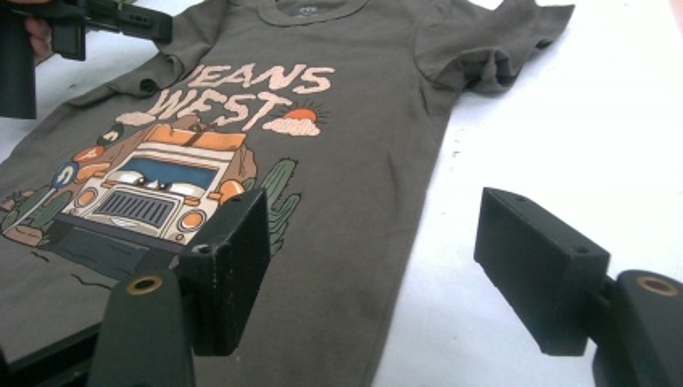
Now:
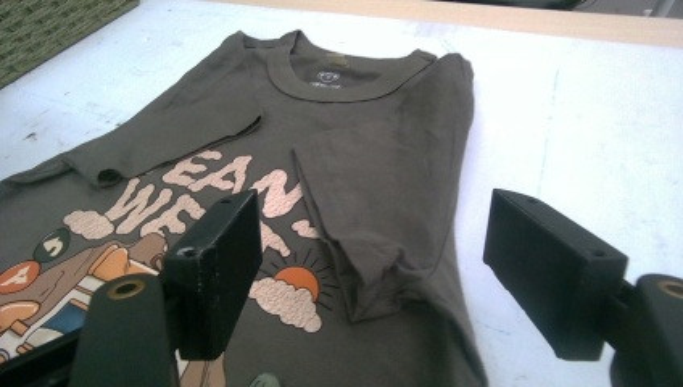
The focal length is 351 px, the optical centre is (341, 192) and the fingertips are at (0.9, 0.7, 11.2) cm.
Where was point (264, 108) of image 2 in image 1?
[259, 36]
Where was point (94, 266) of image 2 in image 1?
[146, 137]
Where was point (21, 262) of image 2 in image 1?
[89, 147]
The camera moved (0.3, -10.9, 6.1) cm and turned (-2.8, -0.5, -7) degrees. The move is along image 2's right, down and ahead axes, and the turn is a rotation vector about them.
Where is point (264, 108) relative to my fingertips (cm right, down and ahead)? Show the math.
In image 1: (259, 36)
Lens distortion: small
With the camera's turn undone = (259, 36) rotated by (2.8, 0.5, 7) degrees = (281, 6)
Disparity in y = 6 - 108 = -102 px
Pixels from centre = 6 - 192 = -186 px
Depth = (focal length × move down - pixels from centre × move ahead) / disparity = (351 × (-10.9) - (-186) × 6.1) / (-102) = (-3825.9 - (-1134.6)) / (-102) = -2691.3 / (-102) = 26.4 cm
Right of the camera = (x - centre x) × depth / focal length = (264 - 341) × 26.4 / 351 = -5.8 cm
Down from the camera = (y - centre y) × depth / focal length = (108 - 192) × 26.4 / 351 = -6.3 cm
Offset = (right, down, depth) - fingertips = (-5.8, -6.3, 26.4) - (0.9, 0.7, 11.2) = (-6.7, -7.0, 15.2) cm
Between the fingers? no
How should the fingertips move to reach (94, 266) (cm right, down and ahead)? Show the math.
In image 1: (146, 137)
Lens distortion: small
With the camera's turn undone = (146, 137) rotated by (2.8, 0.5, 7) degrees = (157, 96)
Disparity in y = 96 - 266 = -170 px
Pixels from centre = 96 - 192 = -96 px
Depth = (focal length × move down - pixels from centre × move ahead) / disparity = (351 × (-10.9) - (-96) × 6.1) / (-170) = (-3825.9 - (-585.6)) / (-170) = -3240.3 / (-170) = 19.1 cm
Right of the camera ≈ -13.6 cm
Down from the camera ≈ 4.1 cm
Offset = (right, down, depth) - fingertips = (-13.6, 4.1, 19.1) - (0.9, 0.7, 11.2) = (-14.5, 3.4, 7.9) cm
Between the fingers? no
